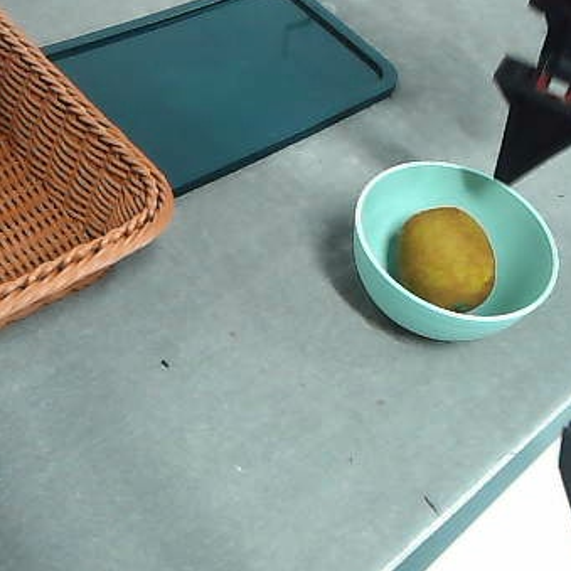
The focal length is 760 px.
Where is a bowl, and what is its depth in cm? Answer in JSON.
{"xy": [423, 309], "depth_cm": 42.0}
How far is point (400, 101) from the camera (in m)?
0.60
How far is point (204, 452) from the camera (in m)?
0.39
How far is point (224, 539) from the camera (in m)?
0.37
